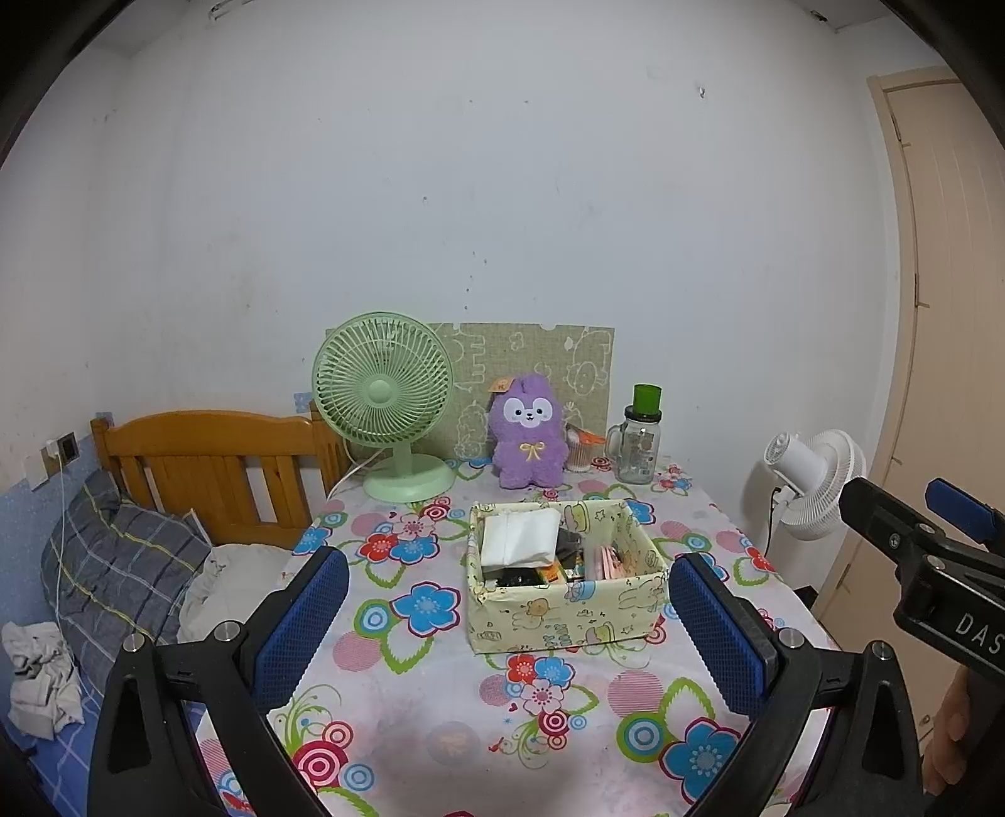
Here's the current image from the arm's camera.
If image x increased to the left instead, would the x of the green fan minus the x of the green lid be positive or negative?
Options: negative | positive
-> positive
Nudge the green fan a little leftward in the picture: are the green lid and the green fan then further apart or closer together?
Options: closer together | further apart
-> further apart
